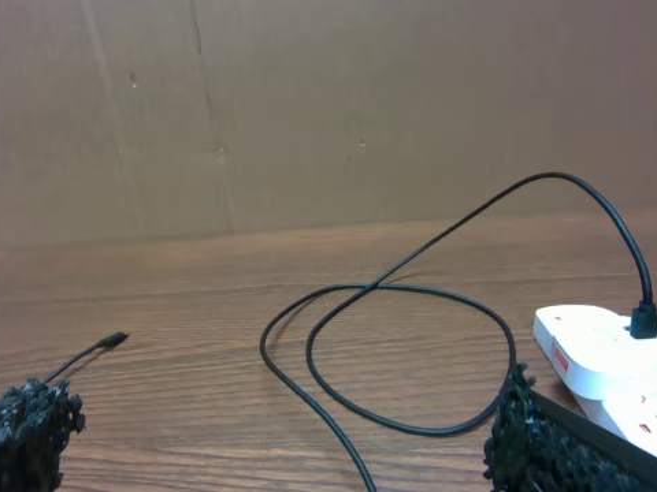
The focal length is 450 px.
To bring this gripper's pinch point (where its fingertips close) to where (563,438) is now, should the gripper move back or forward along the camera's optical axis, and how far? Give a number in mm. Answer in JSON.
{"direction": "back", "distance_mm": 17}

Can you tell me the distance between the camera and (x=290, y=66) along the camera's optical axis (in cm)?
55.5

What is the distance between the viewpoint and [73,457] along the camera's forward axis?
12.05 inches

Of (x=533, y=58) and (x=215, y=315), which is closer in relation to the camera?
(x=215, y=315)

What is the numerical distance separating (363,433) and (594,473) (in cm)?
26.3

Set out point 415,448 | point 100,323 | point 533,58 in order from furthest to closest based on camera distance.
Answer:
point 533,58, point 100,323, point 415,448

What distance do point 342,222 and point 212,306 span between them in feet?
0.795

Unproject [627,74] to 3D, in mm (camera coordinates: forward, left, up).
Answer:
(555, -350, 203)

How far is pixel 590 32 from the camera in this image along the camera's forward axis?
53.7 cm

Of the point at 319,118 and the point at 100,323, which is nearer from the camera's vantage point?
the point at 100,323

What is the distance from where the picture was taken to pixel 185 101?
0.574 metres

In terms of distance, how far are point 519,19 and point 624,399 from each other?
0.431m

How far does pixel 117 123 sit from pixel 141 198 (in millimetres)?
111

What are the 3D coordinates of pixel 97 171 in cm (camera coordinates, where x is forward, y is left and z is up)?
(61.6, 33.7, 10.9)

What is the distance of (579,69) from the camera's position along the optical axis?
1.815 ft

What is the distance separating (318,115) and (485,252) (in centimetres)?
26.8

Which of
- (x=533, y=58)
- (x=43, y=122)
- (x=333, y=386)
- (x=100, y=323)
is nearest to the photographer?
(x=333, y=386)

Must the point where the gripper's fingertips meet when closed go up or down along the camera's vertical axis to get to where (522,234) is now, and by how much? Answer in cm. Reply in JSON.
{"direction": "up", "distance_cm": 4.9}

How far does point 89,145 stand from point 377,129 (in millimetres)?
403

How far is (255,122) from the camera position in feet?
1.919

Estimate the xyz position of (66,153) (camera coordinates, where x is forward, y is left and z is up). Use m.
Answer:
(0.605, 0.379, 0.134)

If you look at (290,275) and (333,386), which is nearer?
(333,386)

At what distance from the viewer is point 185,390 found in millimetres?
362

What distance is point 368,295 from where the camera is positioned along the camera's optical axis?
1.553ft

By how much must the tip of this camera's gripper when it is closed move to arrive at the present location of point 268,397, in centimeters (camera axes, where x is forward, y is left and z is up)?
(25.6, 3.8, -8.6)

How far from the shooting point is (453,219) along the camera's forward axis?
63.0 centimetres

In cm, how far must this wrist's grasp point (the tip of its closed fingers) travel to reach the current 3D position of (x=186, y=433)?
26.7
